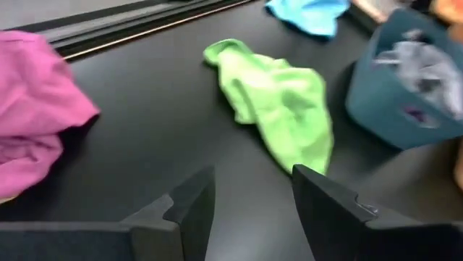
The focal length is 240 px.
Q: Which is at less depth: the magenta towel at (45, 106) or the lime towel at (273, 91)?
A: magenta towel
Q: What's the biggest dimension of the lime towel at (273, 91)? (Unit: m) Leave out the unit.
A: 0.259
